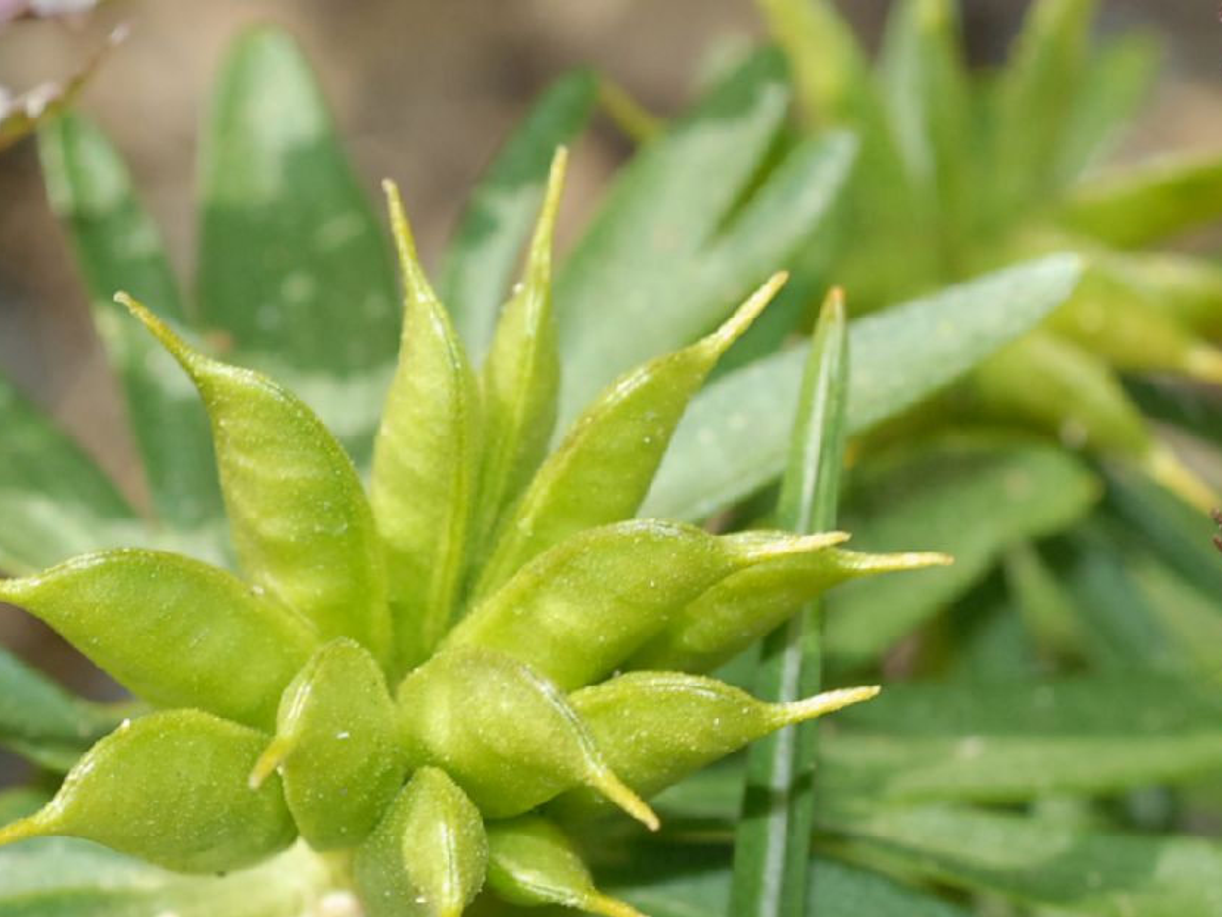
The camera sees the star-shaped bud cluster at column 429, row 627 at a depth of 8cm.
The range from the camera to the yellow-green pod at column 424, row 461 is 8cm.
